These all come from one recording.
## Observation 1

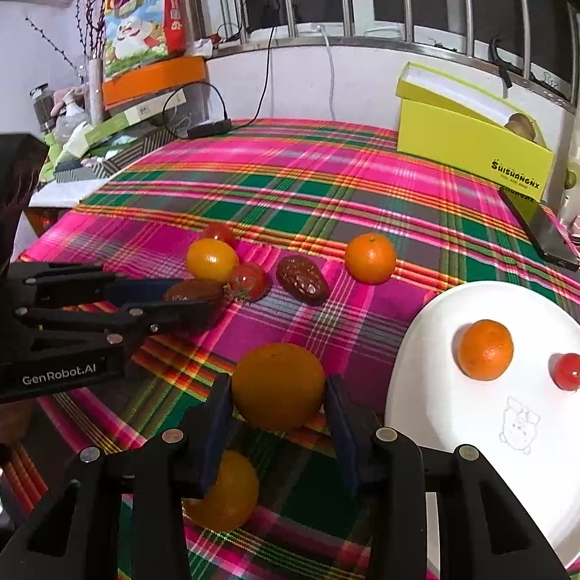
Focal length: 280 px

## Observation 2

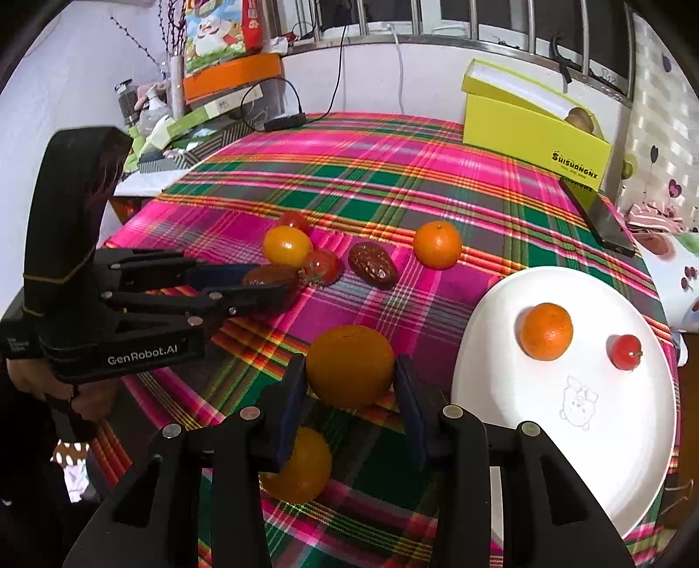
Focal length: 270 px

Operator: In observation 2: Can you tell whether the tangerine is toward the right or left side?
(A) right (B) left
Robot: (A)
